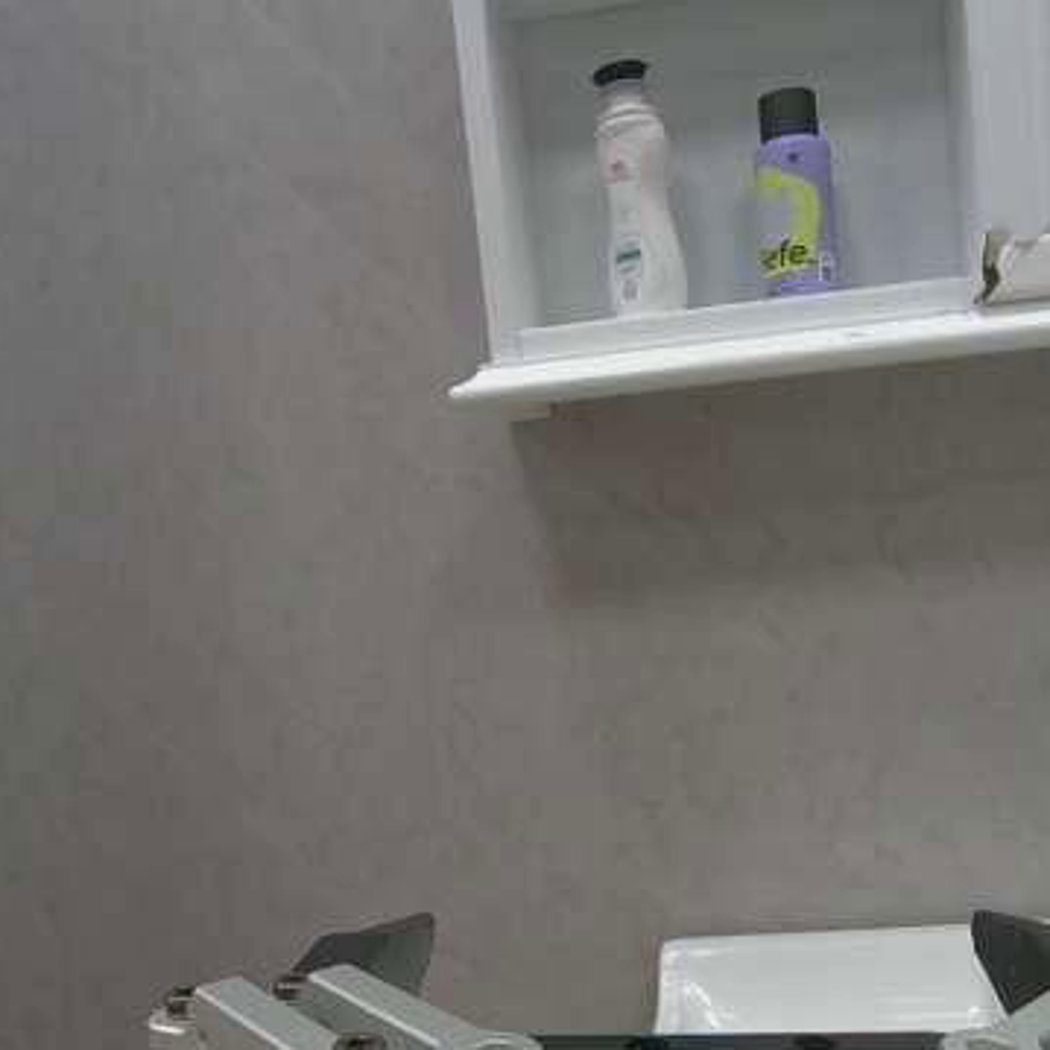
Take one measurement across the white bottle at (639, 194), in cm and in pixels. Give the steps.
True span ≈ 14.4 cm
Opposite edges: (628, 63), (650, 310)
Span in the image = √((650 - 628)² + (310 - 63)²) = 248 px
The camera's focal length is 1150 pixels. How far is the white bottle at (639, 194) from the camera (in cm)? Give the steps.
Depth = focal length × true span / span in the image = 1150 × 14.4 / 248 = 66.8 cm
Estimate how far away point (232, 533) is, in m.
0.804
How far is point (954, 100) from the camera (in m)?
0.669
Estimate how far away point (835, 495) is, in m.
0.744
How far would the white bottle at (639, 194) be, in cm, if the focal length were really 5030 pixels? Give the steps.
Depth = focal length × true span / span in the image = 5030 × 14.4 / 248 = 292.1 cm
